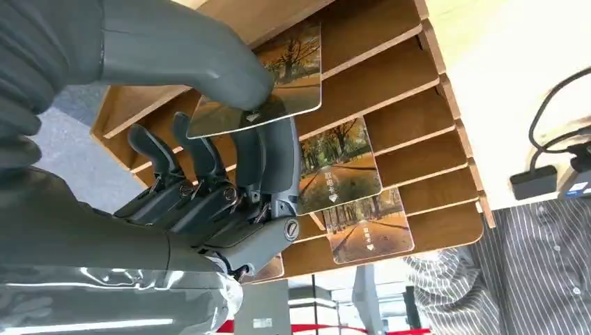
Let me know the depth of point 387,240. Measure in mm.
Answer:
around 198 millimeters
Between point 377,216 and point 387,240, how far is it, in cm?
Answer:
around 1.7 centimeters
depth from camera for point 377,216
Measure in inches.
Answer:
around 7.9 inches
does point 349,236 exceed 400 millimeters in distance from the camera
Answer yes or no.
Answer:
no
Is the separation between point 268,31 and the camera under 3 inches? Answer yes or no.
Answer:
no
